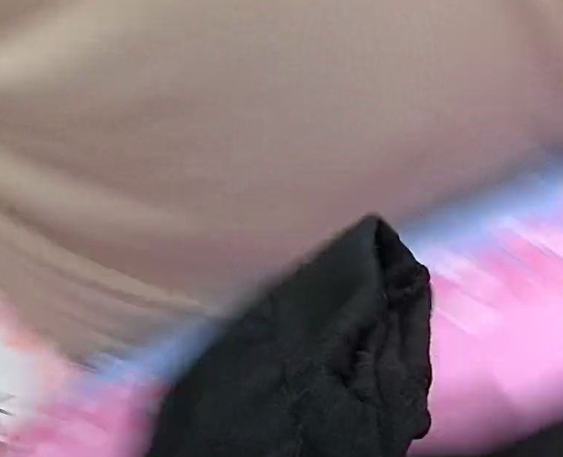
Q: Which object lies further away from the lens, the surface at [555, 2] or the surface at [46, 39]?
A: The surface at [46, 39]
Q: Which object lies further away from the lens, the surface at [535, 214] or the surface at [101, 325]?
A: The surface at [101, 325]
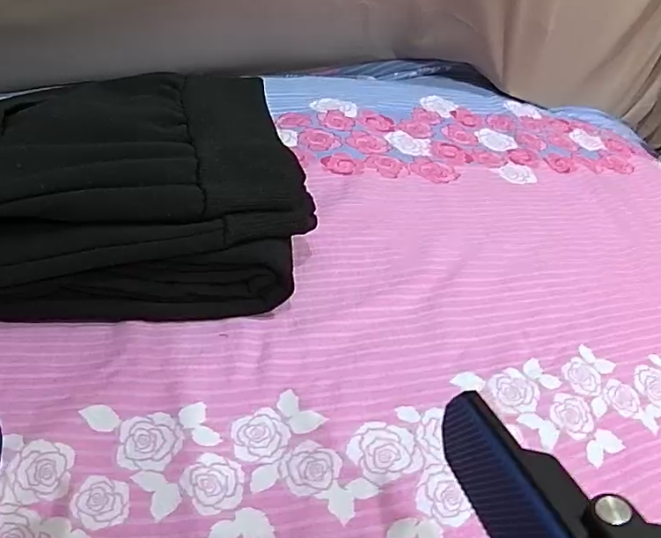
Q: Which object lies further away from the lens, the surface at [181, 309] or the surface at [400, 436]?
A: The surface at [181, 309]
Q: Which object lies further away from the lens, the surface at [525, 235] or the surface at [541, 482]?
A: The surface at [525, 235]
